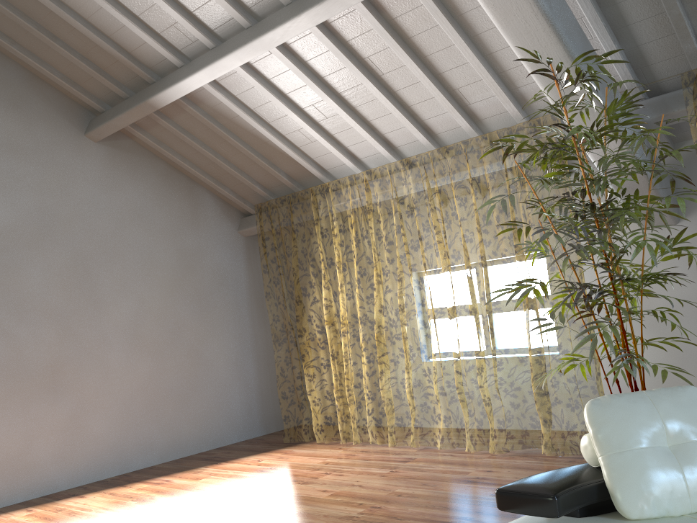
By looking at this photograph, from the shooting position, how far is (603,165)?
3553 millimetres

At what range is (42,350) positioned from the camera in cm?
560

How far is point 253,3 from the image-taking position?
4.63m

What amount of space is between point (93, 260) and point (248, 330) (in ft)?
6.51

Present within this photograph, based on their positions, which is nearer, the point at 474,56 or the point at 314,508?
the point at 314,508

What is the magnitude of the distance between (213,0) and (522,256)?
613 inches

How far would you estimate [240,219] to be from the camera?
753 cm

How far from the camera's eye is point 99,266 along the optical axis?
6.11m

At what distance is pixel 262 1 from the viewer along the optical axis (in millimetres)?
4593

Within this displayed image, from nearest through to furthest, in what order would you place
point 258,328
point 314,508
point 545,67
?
point 545,67 < point 314,508 < point 258,328

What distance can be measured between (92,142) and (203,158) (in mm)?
1073

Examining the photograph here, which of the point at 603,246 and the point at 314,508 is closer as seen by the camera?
the point at 603,246

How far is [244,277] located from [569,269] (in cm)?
715

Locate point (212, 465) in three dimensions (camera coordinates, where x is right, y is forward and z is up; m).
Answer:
(-1.25, 5.90, -1.89)

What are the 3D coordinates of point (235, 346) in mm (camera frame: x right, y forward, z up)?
(-1278, 7200, -961)

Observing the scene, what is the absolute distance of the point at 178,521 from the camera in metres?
4.18

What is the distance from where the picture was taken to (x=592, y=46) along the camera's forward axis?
401 centimetres

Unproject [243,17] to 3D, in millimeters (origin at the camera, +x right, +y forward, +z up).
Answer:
(-767, 4683, 1785)

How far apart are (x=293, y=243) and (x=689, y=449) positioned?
19.9m

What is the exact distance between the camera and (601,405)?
2376 millimetres

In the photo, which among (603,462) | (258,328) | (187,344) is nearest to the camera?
(603,462)

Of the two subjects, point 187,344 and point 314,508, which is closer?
point 314,508

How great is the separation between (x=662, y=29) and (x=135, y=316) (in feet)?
16.8
